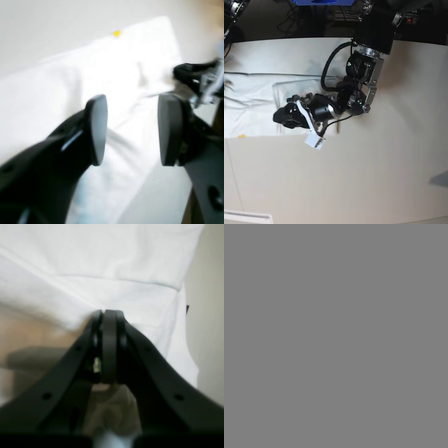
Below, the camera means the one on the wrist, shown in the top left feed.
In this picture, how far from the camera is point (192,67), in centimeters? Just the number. 31.7
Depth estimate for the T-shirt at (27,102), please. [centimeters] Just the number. 18.3
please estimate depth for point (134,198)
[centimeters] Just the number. 21.1
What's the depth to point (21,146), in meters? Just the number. 0.169
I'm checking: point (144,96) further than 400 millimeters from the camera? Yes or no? no
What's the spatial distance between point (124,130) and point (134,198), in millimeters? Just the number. 88
